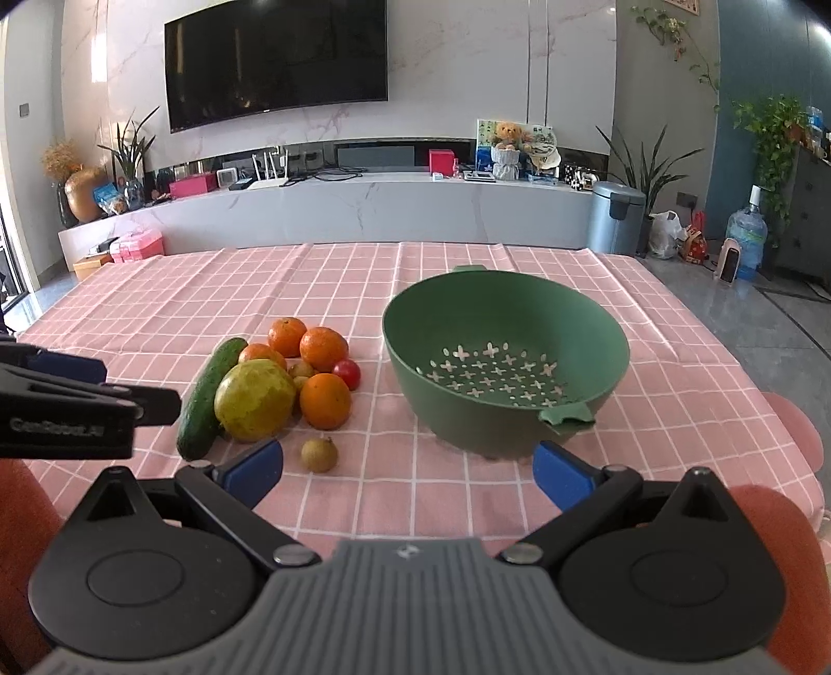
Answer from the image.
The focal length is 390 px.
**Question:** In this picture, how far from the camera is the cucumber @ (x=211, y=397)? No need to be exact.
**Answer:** Around 29 cm.

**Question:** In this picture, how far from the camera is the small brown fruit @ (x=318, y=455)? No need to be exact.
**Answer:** Around 26 cm.

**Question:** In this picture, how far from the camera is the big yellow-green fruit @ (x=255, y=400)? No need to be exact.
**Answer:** Around 26 cm.

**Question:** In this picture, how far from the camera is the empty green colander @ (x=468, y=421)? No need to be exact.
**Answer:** Around 23 cm.

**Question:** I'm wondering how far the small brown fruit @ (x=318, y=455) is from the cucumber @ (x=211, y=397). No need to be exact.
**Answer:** ~11 cm

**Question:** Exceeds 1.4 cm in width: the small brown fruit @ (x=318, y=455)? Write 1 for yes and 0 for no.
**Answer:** 1

